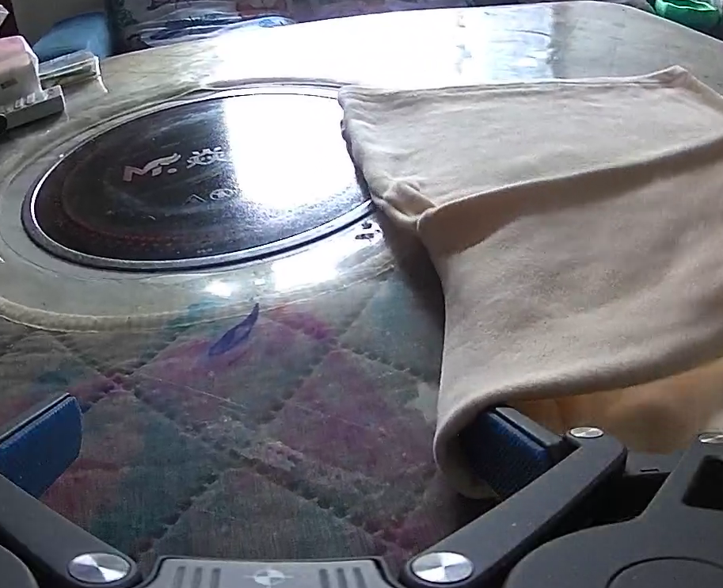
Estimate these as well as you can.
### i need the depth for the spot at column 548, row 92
about 15.1 in

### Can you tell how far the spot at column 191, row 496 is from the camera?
about 6.0 in

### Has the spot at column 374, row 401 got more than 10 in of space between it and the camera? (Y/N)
N

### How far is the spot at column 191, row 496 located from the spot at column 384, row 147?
about 8.7 in

